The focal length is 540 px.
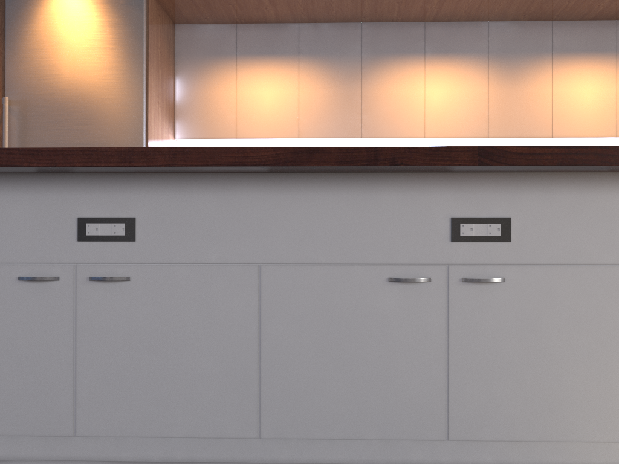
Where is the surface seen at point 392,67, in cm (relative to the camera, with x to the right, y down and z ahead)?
(46, -136, 413)

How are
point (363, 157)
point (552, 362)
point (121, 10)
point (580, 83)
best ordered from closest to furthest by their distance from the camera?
1. point (363, 157)
2. point (552, 362)
3. point (121, 10)
4. point (580, 83)

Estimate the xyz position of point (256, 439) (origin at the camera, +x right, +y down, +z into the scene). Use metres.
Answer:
(-0.21, 0.54, 1.48)

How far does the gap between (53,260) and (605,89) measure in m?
4.05

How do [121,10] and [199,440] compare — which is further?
[121,10]

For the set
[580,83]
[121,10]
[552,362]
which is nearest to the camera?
[552,362]

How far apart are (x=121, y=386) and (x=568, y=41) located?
403 centimetres

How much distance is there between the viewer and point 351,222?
147 cm

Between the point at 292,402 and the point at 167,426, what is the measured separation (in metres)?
0.35

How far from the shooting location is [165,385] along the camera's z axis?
1.49 m

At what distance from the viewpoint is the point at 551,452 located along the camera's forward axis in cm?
146

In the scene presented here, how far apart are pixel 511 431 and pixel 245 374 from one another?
74 centimetres

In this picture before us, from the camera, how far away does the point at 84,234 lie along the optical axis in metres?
1.49

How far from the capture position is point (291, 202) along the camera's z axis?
4.85 feet

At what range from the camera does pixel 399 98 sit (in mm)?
4128

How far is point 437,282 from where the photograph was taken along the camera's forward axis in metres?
1.47

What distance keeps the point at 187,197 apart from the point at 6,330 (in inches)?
24.7

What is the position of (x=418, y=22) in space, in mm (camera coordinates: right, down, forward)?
(659, -1704, 4125)

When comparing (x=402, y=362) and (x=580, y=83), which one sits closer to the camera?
(x=402, y=362)

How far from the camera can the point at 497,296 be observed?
4.80 ft

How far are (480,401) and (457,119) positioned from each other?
120 inches

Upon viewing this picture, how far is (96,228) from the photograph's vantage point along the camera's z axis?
1493 mm

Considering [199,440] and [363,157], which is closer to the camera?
[363,157]
